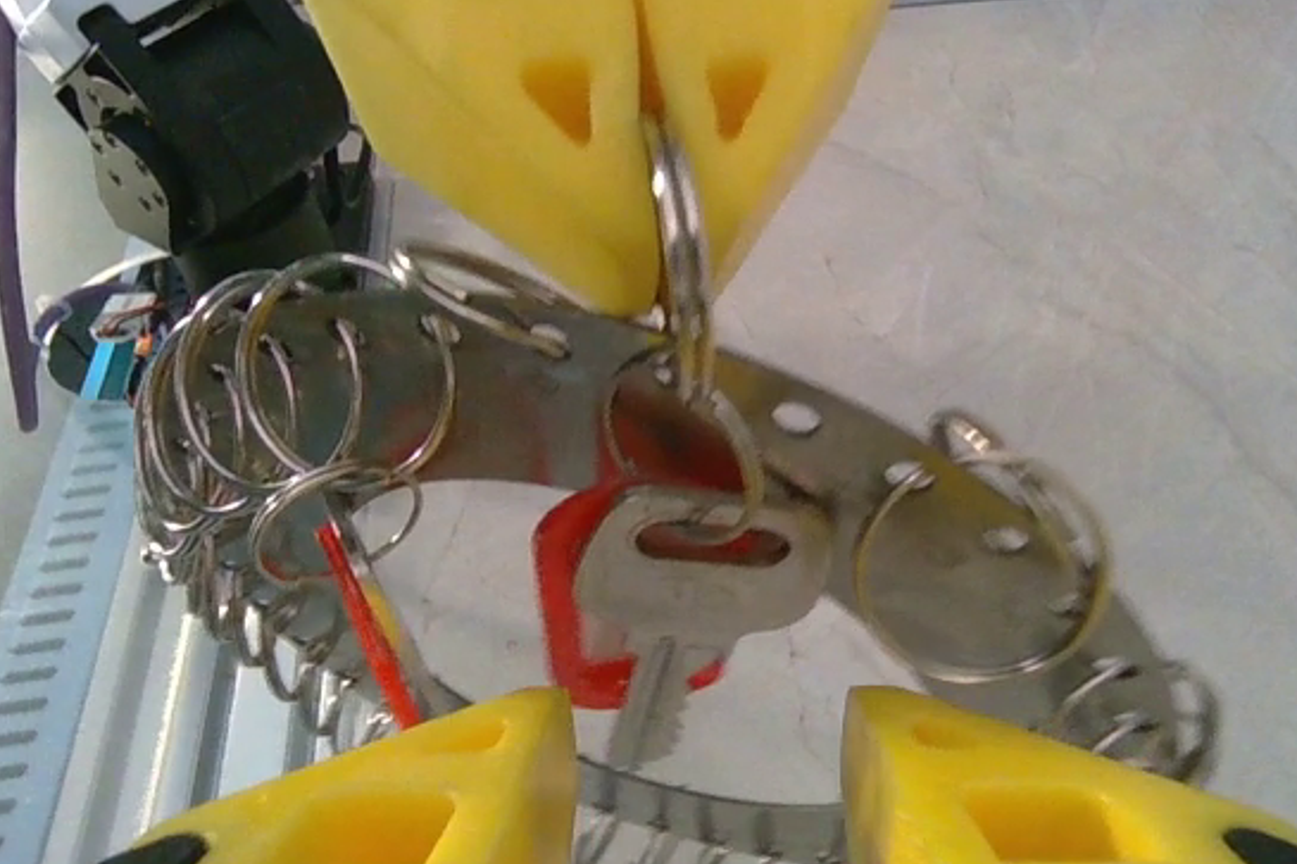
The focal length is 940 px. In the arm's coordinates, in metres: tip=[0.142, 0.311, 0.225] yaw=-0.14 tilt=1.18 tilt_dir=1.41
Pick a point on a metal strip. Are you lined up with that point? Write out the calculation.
Metal strip: at (8, 750)
Spot straight below the gripper: below the picture
Error right in the picture: about -0.220 m
Error up in the picture: about 0.077 m
Picture right, in the arm's axes = (cos(yaw), sin(yaw)) = (cos(-0.14), sin(-0.14)) = (0.990, -0.140)
Picture up, in the arm's axes = (-sin(yaw), cos(yaw)) = (0.140, 0.990)
Move = error right * picture right + error up * picture up = -0.220 * (0.990, -0.140) + 0.077 * (0.140, 0.990) = (-0.207, 0.107) m
Goal = tip + move = (0.142, 0.311) + (-0.207, 0.107) = (-0.065, 0.418) m
Distance to move = sqrt((-0.207)^2 + 0.107^2) = 0.233 m
Lined up (within 0.02 m)? 0.233 >= 0.02, so no
